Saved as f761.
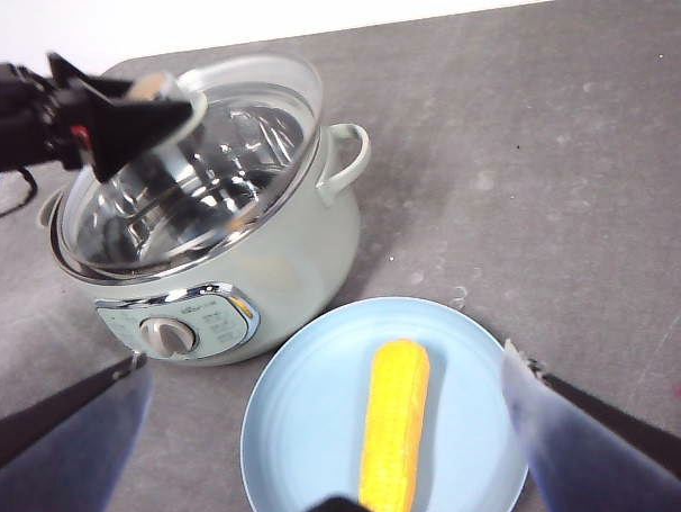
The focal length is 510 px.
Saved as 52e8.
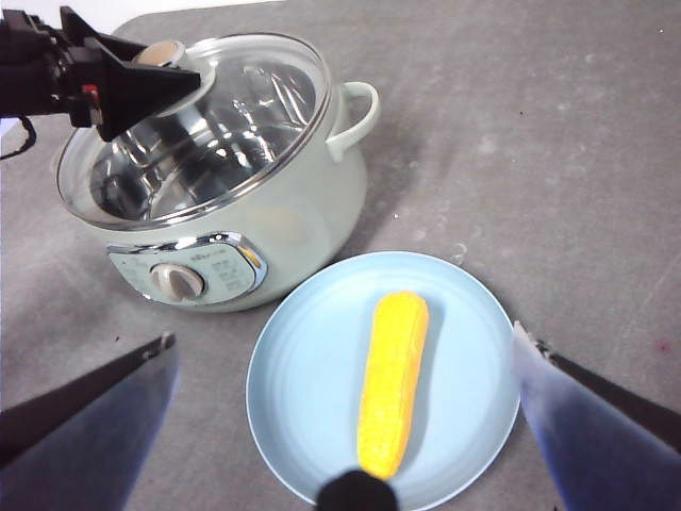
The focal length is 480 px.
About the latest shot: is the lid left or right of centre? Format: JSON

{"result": "left"}

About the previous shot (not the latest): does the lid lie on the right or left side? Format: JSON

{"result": "left"}

